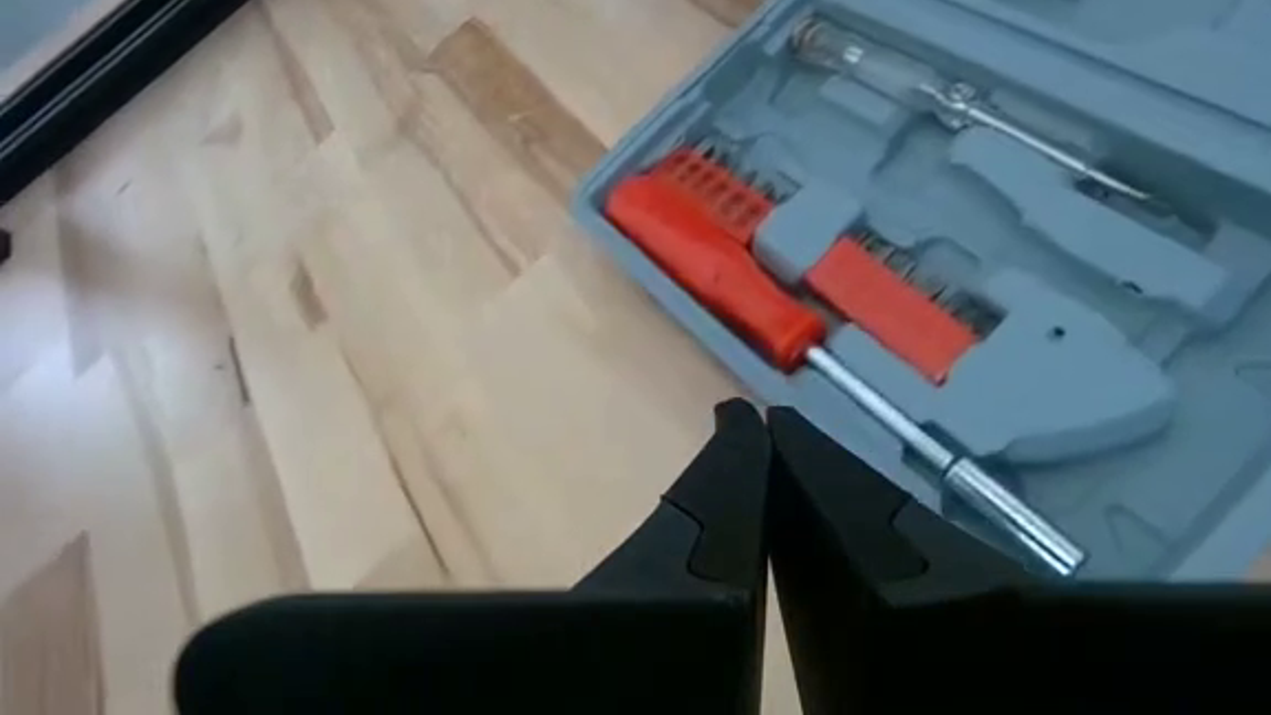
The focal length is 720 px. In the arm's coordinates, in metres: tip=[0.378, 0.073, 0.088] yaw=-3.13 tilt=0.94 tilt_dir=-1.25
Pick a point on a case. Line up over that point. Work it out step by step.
Case: at (1188, 45)
Where the gripper would land: (884, 559)
Gap right in the picture ≈ 0.107 m
Gap up in the picture ≈ 0.133 m
Picture right, in the arm's axes = (cos(yaw), sin(yaw)) = (cos(-3.13), sin(-3.13)) = (-1.000, -0.012)
Picture up, in the arm's axes = (-sin(yaw), cos(yaw)) = (0.012, -1.000)
Move = gap right · picture right + gap up · picture up = 0.107 · (-1.000, -0.012) + 0.133 · (0.012, -1.000) = (-0.105, -0.134) m
Goal = tip + move = (0.378, 0.073) + (-0.105, -0.134) = (0.273, -0.061) m
Distance to move = √((-0.105)² + (-0.134)²) = 0.170 m
Already lined up (within 0.02 m)? 0.170 ≥ 0.02, so no
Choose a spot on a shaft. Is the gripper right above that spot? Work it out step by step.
Shaft: at (974, 484)
Where the gripper would land: (884, 559)
Gap right in the picture ≈ 0.025 m
Gap up in the picture ≈ 0.013 m
Picture right, in the arm's axes = (cos(yaw), sin(yaw)) = (cos(-3.13), sin(-3.13)) = (-1.000, -0.012)
Picture up, in the arm's axes = (-sin(yaw), cos(yaw)) = (0.012, -1.000)
Move = gap right · picture right + gap up · picture up = 0.025 · (-1.000, -0.012) + 0.013 · (0.012, -1.000) = (-0.025, -0.013) m
Goal = tip + move = (0.378, 0.073) + (-0.025, -0.013) = (0.353, 0.060) m
Distance to move = √((-0.025)² + (-0.013)²) = 0.028 m
Lined up (within 0.02 m)? 0.028 ≥ 0.02, so no
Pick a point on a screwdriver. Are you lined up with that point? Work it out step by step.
Screwdriver: at (654, 210)
Where the gripper would land: (884, 559)
Gap right in the picture ≈ -0.057 m
Gap up in the picture ≈ 0.112 m
Picture right, in the arm's axes = (cos(yaw), sin(yaw)) = (cos(-3.13), sin(-3.13)) = (-1.000, -0.012)
Picture up, in the arm's axes = (-sin(yaw), cos(yaw)) = (0.012, -1.000)
Move = gap right · picture right + gap up · picture up = -0.057 · (-1.000, -0.012) + 0.112 · (0.012, -1.000) = (0.058, -0.111) m
Goal = tip + move = (0.378, 0.073) + (0.058, -0.111) = (0.436, -0.038) m
Distance to move = √(0.058² + (-0.111)²) = 0.125 m
Lined up (within 0.02 m)? 0.125 ≥ 0.02, so no
